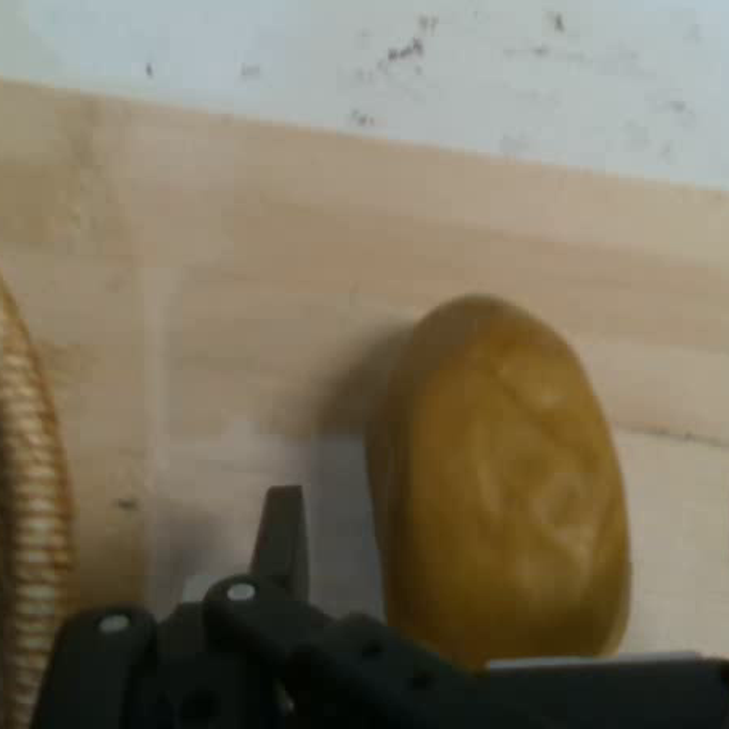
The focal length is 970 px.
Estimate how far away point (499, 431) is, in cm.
19.1
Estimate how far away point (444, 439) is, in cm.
19.0
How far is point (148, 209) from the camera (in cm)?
25.8
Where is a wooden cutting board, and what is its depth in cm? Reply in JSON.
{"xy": [217, 276], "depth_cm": 25.5}
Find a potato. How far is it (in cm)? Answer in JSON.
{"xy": [494, 476], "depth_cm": 18.7}
